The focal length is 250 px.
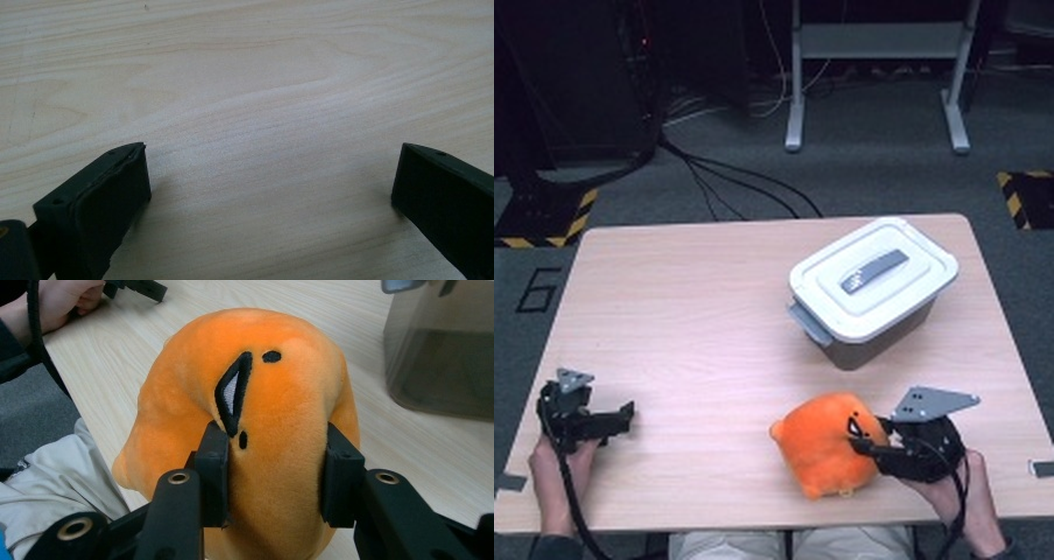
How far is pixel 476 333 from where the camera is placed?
6.35 inches

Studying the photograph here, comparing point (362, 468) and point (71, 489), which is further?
point (71, 489)

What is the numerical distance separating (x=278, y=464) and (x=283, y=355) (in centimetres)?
3.5

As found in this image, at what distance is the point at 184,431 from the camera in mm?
104

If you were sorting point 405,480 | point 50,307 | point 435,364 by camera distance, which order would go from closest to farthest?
point 405,480 < point 435,364 < point 50,307

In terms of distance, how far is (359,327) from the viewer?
299mm

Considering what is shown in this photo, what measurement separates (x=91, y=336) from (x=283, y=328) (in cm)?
35.1

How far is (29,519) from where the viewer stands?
0.240m

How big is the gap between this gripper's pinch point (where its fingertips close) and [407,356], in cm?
15.5

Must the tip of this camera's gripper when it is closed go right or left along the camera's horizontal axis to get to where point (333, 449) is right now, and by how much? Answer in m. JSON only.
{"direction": "right", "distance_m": 0.018}

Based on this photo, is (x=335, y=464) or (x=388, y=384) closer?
(x=335, y=464)

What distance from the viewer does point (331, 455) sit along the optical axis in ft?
0.241

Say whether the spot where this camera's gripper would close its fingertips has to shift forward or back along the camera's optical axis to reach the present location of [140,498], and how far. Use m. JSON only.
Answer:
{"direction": "forward", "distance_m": 0.088}

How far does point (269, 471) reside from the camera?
76mm

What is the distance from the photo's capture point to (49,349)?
0.337 m

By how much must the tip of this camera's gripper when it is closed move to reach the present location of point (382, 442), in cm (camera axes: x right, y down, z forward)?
(10.6, 1.0, 9.9)

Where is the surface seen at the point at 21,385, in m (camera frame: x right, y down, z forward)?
(-1.169, -0.183, 1.307)

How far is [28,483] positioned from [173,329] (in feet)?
0.792

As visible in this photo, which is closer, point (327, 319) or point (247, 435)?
point (247, 435)

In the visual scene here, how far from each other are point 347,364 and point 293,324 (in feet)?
0.652

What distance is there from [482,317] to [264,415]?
0.553 feet

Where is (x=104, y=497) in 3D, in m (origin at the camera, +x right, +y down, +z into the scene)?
(-0.147, 0.080, 0.262)

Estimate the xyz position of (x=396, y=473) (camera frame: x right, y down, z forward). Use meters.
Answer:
(0.043, 0.015, 0.072)

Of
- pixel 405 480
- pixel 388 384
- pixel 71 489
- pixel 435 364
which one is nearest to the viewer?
pixel 405 480

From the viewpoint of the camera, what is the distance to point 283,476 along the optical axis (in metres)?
0.075

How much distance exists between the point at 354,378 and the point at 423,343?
78mm

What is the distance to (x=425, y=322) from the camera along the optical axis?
170 millimetres
